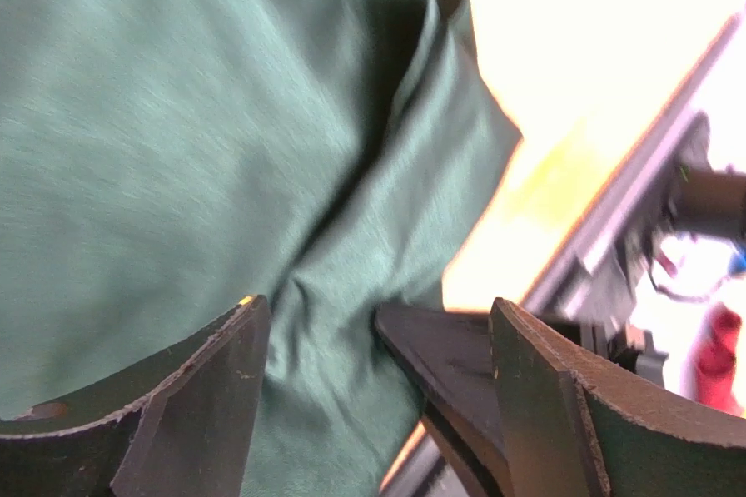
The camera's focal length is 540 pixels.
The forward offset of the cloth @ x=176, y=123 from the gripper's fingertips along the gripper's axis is 5 centimetres.
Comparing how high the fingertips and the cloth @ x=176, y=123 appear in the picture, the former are lower.
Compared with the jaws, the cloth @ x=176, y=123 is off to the left.
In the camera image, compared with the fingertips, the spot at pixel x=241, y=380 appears lower.
